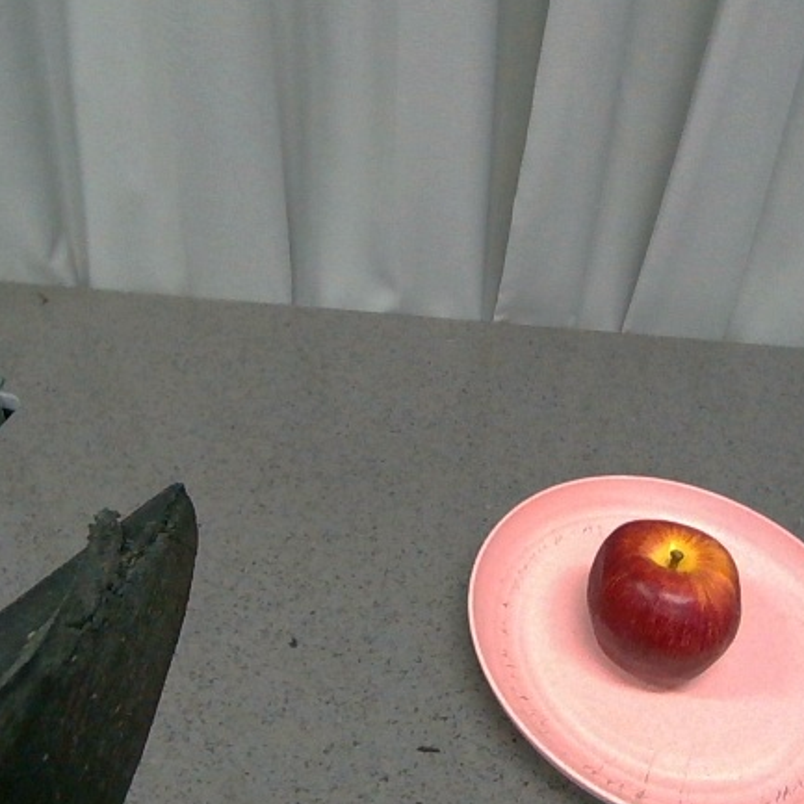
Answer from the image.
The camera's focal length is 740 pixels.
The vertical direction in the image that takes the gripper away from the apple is up.
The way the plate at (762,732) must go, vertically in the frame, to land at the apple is up.
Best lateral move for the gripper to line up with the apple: right.
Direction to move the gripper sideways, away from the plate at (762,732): left.
